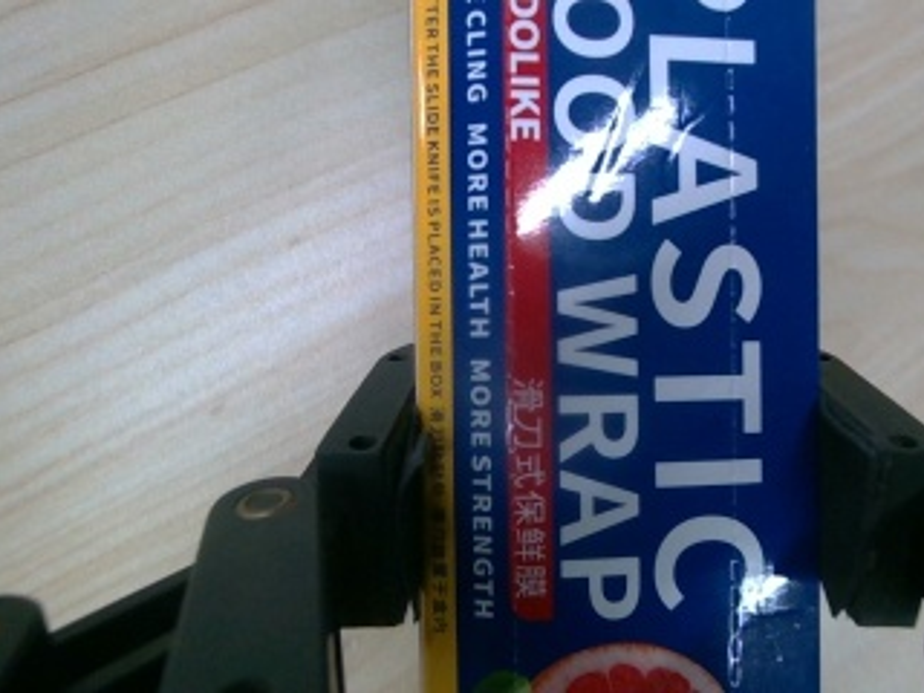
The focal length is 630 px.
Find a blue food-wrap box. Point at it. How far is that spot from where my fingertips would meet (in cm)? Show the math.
Where the fingertips would meet: pixel (593, 388), depth: about 11.4 cm
Blue food-wrap box: pixel (613, 114), depth: about 7.7 cm
Forward = object depth - fingertip depth = 7.7 - 11.4 = -3.7 cm
Right of the fingertips: about -0.1 cm
Down from the fingertips: about -3.6 cm
Distance = sqrt(forward^2 + right^2 + down^2) = sqrt((-3.7)^2 + (-0.1)^2 + (-3.6)^2) = 5.2 cm
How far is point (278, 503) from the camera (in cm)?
6.6
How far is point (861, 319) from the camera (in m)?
0.15
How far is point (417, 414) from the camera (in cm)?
8.2
